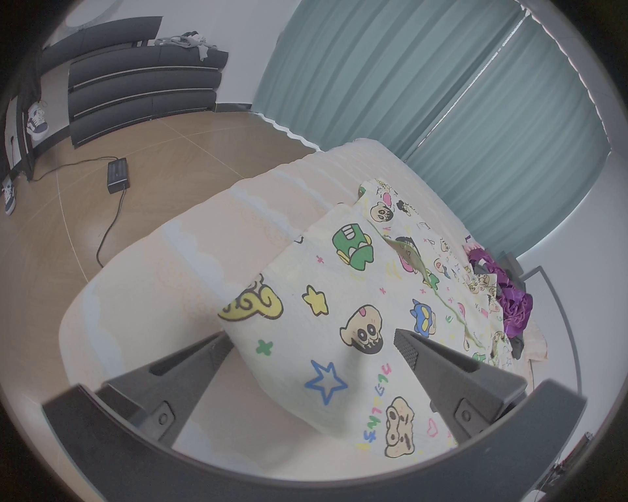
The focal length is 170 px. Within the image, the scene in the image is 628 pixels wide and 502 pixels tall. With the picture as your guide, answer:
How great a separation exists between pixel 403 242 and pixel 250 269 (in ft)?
0.64

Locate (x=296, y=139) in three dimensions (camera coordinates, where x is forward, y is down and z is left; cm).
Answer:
(150.0, -110.7, 17.3)

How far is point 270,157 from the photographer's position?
105.0 centimetres

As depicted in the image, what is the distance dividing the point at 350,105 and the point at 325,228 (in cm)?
162.5

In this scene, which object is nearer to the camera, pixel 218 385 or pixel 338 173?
pixel 218 385

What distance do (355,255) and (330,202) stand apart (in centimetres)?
8.7

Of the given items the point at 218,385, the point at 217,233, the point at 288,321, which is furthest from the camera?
the point at 217,233

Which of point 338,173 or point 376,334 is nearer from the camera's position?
point 376,334

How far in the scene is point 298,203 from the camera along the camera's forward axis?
181 mm

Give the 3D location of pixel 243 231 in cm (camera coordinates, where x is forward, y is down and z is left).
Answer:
(12.8, -1.5, 5.5)

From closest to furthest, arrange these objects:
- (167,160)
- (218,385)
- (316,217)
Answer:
1. (218,385)
2. (316,217)
3. (167,160)

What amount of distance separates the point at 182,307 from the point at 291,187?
0.552 feet

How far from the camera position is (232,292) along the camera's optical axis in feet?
0.31

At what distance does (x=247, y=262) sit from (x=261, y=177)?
13.0cm

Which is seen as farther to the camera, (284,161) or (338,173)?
(284,161)

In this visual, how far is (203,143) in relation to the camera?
817 mm

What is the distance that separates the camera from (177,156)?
2.187 feet

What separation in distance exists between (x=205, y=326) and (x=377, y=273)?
14.9 cm

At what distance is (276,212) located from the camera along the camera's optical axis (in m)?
0.16

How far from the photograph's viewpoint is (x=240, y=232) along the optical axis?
12.7cm

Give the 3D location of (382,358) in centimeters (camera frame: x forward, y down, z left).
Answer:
(10.9, 8.1, -5.2)

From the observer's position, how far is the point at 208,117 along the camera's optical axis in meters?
1.03

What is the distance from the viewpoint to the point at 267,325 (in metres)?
0.09
